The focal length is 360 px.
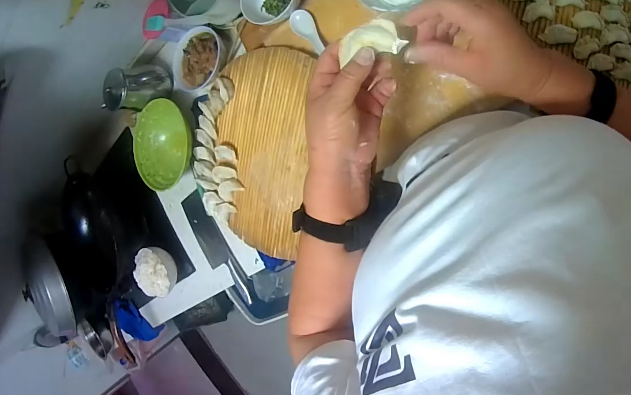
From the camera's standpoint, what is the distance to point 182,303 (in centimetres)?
92.2

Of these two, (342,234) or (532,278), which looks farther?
(342,234)

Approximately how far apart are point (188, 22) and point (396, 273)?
63.8 cm

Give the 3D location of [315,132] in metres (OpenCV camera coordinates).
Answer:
(-0.001, -0.059, 0.323)

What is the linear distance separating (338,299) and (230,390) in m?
2.26

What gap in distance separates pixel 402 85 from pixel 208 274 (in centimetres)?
62.1

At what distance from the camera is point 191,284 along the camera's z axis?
881 mm

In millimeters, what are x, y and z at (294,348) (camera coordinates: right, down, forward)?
(-29, 171, 381)

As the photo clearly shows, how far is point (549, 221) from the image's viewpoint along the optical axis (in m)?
0.16

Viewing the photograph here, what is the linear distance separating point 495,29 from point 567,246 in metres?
0.18

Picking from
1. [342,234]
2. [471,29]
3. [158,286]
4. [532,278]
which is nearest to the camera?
[532,278]

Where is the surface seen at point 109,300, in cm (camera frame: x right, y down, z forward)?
(-57.4, 26.3, 81.8)

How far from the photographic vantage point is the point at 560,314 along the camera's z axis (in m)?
0.13

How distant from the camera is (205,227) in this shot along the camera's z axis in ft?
2.67

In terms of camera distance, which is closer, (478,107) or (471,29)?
(471,29)

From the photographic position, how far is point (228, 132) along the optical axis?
2.269ft

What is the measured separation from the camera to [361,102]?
356 millimetres

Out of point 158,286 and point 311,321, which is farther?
point 158,286

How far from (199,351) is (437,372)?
8.163 feet

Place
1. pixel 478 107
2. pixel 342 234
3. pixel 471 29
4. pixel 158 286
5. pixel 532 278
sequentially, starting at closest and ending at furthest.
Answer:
pixel 532 278 < pixel 471 29 < pixel 342 234 < pixel 478 107 < pixel 158 286

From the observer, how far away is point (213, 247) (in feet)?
2.69

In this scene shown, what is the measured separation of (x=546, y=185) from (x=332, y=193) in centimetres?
19.9

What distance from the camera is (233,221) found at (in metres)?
0.76
